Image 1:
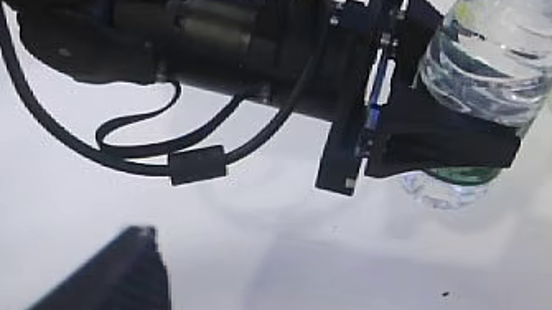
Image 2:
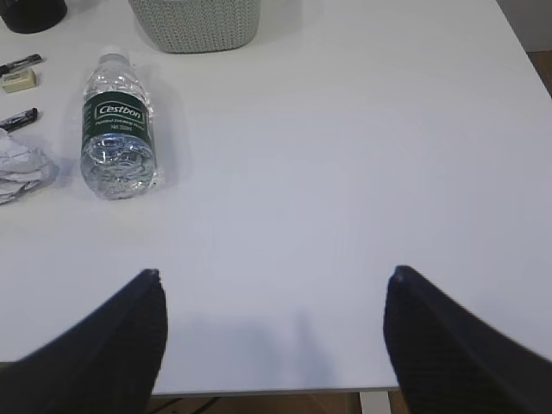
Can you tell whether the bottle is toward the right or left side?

left

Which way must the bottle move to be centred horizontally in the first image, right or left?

left

